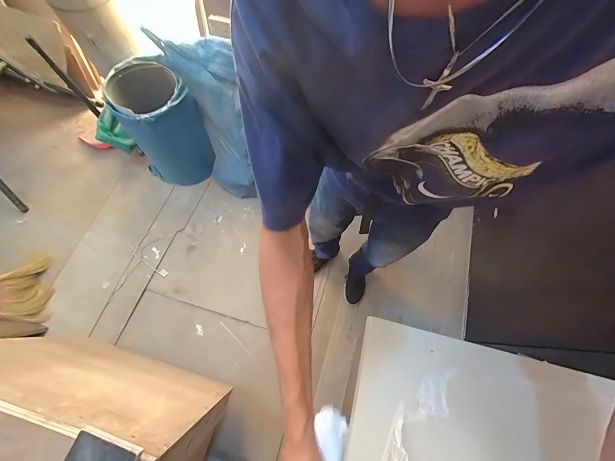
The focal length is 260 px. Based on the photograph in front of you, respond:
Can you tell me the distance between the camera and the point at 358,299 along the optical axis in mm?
1363

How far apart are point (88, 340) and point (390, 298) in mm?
1431

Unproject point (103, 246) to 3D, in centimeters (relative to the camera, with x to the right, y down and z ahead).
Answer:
(-97.8, 7.8, 126.5)

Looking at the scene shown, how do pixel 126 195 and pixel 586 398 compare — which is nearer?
pixel 586 398

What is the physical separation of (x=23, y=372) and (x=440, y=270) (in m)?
1.681

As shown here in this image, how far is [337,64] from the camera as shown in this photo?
0.644ft

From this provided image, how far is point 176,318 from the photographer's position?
1.274m

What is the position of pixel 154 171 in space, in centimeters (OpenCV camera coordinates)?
(-83.8, -32.3, 144.5)

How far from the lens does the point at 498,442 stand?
321 millimetres

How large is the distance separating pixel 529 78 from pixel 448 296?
1.487 m

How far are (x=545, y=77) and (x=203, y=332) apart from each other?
140.2 cm

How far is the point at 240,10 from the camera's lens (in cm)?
19.8

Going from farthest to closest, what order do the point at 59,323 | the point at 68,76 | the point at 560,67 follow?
the point at 68,76 > the point at 59,323 > the point at 560,67

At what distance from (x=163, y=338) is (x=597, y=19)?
1488mm

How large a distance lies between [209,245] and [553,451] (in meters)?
1.364

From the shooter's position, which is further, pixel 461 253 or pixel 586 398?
pixel 461 253

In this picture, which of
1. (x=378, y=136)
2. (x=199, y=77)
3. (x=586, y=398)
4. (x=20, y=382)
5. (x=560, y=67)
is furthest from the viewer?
(x=199, y=77)

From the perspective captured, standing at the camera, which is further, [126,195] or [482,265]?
[126,195]

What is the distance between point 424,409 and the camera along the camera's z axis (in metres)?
0.308

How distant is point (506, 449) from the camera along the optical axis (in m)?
0.317

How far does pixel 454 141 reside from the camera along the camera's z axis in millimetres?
263

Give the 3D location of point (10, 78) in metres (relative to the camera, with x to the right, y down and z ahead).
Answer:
(-1.334, -0.684, 1.186)

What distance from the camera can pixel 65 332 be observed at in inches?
45.29
